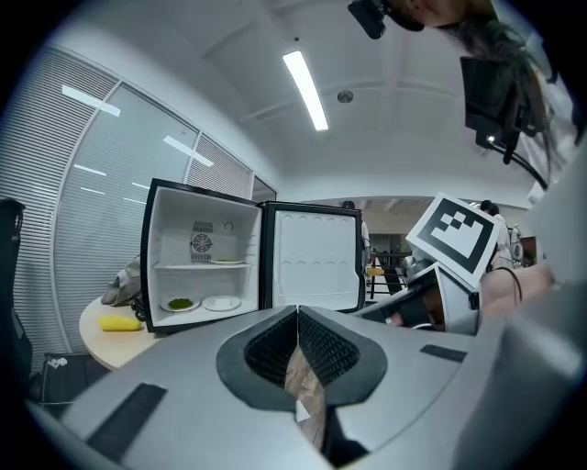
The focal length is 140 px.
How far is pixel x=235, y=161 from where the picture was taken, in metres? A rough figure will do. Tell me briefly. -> Approximately 1.9 m.
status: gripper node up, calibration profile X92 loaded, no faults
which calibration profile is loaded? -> Profile X92
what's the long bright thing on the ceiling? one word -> Light
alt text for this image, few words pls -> Gripper facing an open mini fridge
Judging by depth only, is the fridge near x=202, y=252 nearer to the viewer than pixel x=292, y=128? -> Yes.
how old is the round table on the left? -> Can't tell the table's age from a photo.
